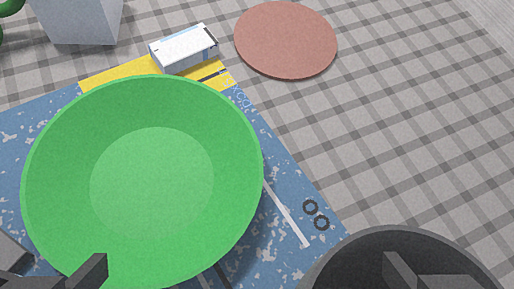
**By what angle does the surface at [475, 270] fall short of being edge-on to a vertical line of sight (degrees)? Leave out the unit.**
1

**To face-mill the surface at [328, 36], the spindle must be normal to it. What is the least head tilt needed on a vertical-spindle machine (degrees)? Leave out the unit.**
0

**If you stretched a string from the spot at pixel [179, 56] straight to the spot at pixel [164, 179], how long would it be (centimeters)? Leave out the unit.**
10

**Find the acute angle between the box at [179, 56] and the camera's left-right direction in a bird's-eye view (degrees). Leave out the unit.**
35

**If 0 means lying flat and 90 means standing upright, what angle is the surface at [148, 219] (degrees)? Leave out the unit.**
0

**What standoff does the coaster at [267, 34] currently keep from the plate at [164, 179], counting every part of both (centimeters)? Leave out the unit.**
5

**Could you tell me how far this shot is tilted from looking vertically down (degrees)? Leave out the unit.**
28

